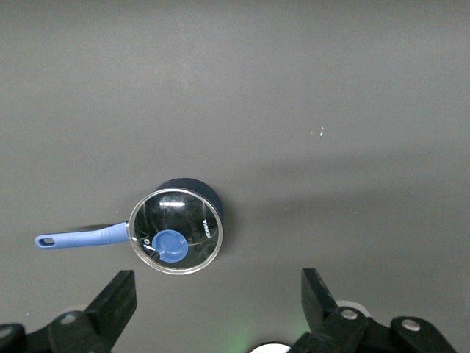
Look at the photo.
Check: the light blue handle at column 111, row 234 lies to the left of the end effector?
Yes

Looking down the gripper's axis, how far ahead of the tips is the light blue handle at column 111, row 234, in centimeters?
36.6 cm

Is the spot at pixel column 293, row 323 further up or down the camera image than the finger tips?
Down

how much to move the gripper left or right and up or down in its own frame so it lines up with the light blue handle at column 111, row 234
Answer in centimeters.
Left 22.7 cm, down 7.5 cm

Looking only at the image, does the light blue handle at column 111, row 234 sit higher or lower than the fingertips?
Higher

